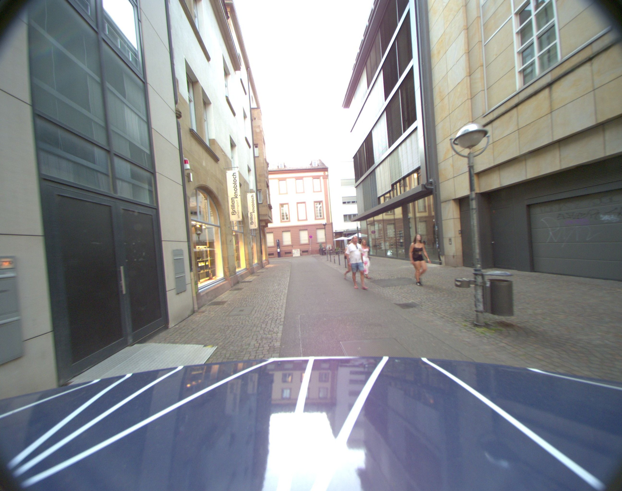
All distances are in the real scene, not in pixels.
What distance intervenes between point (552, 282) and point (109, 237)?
10736 millimetres

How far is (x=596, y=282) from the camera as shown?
19.2 feet

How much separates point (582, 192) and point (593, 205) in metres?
0.43

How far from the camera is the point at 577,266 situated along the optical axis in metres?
6.26

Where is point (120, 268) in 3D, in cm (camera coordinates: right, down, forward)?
(-297, 32, 339)

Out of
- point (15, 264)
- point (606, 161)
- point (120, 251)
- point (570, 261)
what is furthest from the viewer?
point (570, 261)

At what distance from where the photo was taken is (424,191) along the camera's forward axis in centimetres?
1084

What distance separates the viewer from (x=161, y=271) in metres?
4.29

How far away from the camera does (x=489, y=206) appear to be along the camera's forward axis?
8659mm

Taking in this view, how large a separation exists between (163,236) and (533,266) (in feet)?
35.9

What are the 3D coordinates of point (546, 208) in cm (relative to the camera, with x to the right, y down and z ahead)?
(742, -124, 693)

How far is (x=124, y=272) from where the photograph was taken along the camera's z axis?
11.4ft

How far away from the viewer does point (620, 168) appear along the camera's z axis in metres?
5.18

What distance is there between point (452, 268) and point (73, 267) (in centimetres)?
1206

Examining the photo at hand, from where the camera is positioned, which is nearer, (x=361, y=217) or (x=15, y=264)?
(x=15, y=264)

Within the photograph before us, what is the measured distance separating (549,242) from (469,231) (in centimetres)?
271

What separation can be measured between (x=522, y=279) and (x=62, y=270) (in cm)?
1094

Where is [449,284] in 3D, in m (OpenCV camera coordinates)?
(4.77, 1.26, 7.58)

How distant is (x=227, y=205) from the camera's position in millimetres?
9272

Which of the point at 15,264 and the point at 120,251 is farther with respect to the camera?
the point at 120,251

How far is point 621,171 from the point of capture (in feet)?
16.9

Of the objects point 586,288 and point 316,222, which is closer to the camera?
point 586,288

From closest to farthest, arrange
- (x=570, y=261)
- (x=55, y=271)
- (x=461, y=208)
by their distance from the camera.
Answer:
(x=55, y=271)
(x=570, y=261)
(x=461, y=208)
